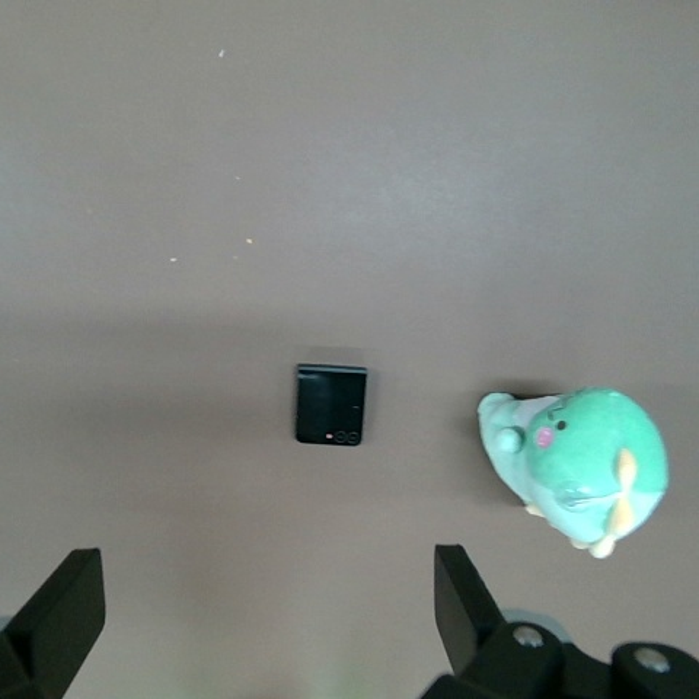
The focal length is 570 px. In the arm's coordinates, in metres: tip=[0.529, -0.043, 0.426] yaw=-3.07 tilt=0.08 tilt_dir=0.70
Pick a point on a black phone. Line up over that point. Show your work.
Black phone: at (329, 392)
Spot straight below the gripper: (317, 342)
Offset right in the image ≈ 0.012 m
Offset up in the image ≈ -0.050 m
Image right, in the arm's axes = (cos(yaw), sin(yaw)) = (cos(-3.07), sin(-3.07)) = (-0.997, -0.072)
Image up, in the arm's axes = (-sin(yaw), cos(yaw)) = (0.072, -0.997)
Move = offset right × image right + offset up × image up = 0.012 × (-0.997, -0.072) + (-0.050) × (0.072, -0.997) = (-0.016, 0.049) m
Goal = tip + move = (0.529, -0.043) + (-0.016, 0.049) = (0.513, 0.006) m
Distance to move = √((-0.016)² + 0.049²) = 0.052 m
Lined up already (within 0.02 m)? 0.052 ≥ 0.02, so no
